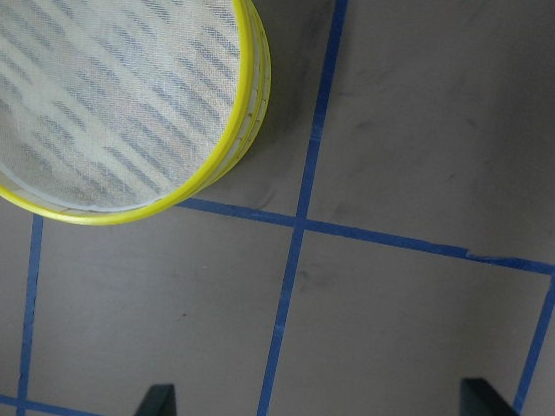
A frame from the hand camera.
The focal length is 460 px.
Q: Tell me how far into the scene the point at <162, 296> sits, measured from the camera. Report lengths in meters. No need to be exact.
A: approx. 0.45 meters
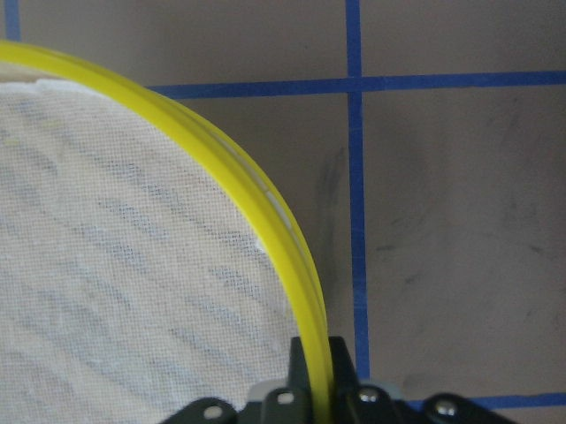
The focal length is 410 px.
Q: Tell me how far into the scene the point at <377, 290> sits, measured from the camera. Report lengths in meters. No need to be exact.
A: approx. 0.30 meters
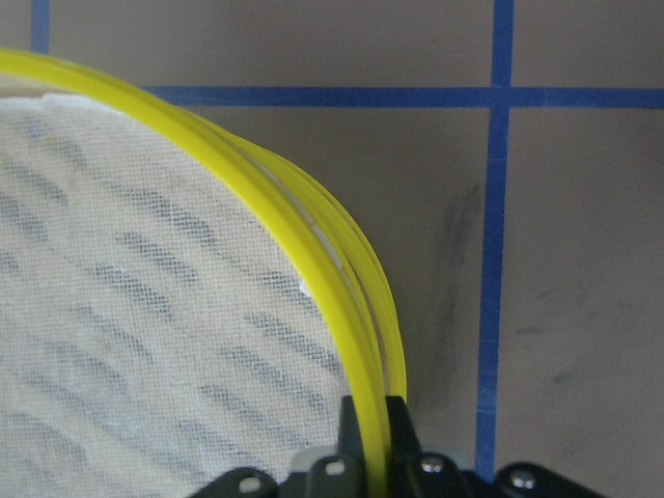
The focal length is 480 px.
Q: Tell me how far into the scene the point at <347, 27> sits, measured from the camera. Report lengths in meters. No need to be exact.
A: approx. 0.24 meters
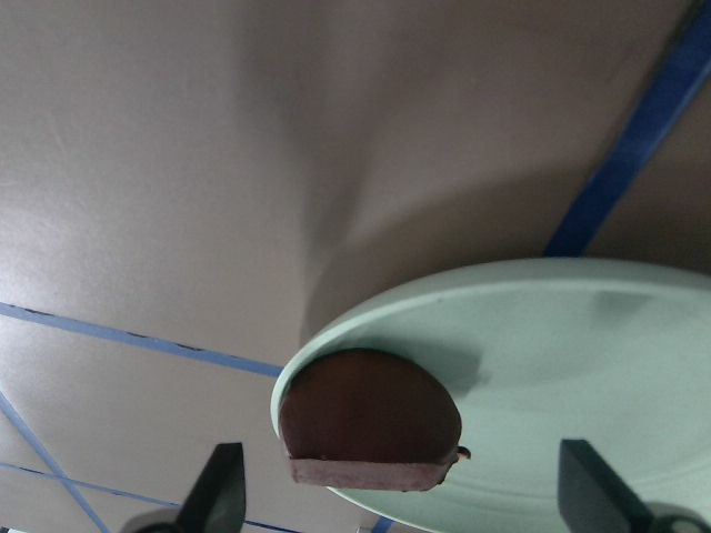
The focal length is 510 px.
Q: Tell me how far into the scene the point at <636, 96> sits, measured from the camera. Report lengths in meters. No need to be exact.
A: approx. 0.11 meters
